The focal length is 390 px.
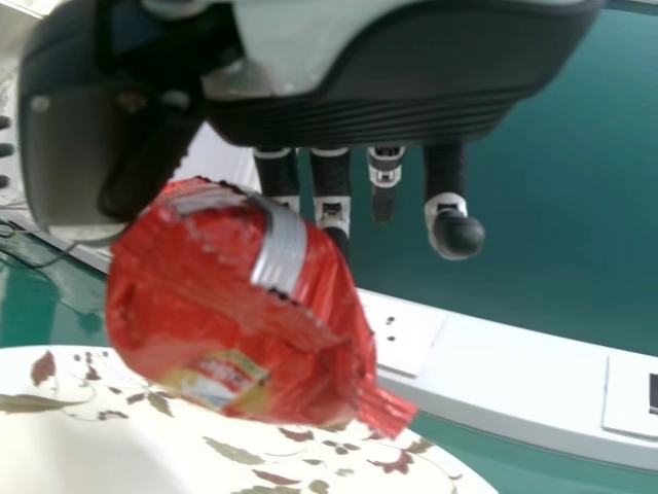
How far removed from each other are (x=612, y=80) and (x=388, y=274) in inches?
14.29

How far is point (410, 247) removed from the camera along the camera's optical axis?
0.461 metres

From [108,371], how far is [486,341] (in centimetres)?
34.2

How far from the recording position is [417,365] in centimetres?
35.6

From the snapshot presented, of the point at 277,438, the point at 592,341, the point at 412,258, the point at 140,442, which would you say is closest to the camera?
the point at 140,442

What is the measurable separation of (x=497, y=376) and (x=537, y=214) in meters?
0.183

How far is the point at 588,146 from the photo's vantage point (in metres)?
0.382

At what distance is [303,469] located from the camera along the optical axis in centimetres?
19.0

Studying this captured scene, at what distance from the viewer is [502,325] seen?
39.9cm

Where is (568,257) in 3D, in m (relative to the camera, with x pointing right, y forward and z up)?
(0.235, 0.382, -0.011)

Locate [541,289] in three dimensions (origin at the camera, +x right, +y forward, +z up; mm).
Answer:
(207, 391, -46)

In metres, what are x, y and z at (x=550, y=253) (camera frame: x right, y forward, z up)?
(0.218, 0.391, -0.007)

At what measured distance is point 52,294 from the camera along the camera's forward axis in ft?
1.096

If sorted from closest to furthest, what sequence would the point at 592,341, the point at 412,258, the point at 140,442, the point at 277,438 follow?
the point at 140,442
the point at 277,438
the point at 592,341
the point at 412,258

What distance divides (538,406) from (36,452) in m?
0.357

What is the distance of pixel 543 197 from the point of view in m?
0.400

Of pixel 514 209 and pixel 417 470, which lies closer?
pixel 417 470

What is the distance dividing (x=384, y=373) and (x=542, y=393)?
0.490ft

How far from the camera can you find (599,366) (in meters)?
0.328

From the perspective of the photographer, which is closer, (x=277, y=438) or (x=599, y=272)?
(x=277, y=438)

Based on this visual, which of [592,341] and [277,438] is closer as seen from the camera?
[277,438]

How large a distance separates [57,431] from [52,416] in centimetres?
1.2

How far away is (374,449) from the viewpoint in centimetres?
22.4
